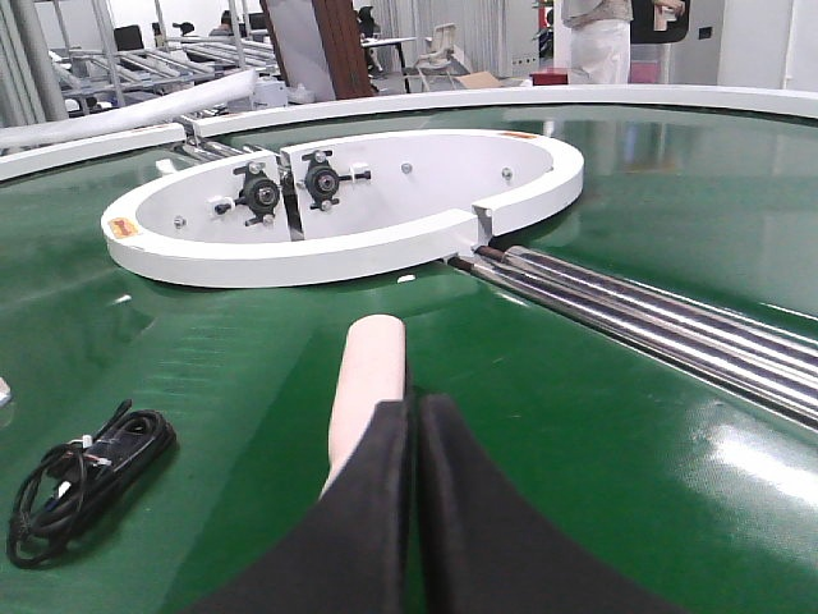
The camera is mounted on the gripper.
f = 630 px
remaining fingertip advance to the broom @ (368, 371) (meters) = 0.220
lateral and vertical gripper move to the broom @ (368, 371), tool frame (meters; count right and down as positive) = [-0.022, 0.105]
